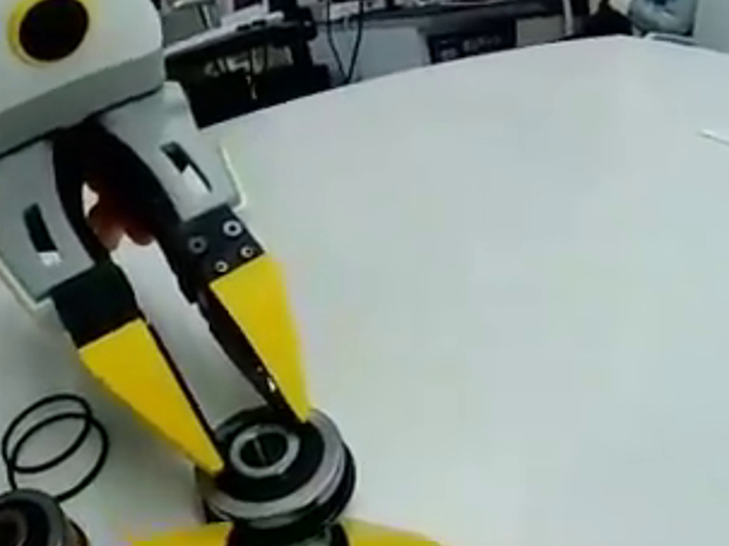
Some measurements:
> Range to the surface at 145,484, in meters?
Approx. 0.145 m
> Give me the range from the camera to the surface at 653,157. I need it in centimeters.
Approx. 32.1 cm
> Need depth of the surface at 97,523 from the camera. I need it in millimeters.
Approx. 131 mm
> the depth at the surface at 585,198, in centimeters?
Approx. 27.9 cm
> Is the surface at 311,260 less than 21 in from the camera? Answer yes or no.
Yes
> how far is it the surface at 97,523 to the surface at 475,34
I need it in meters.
Approx. 2.300 m
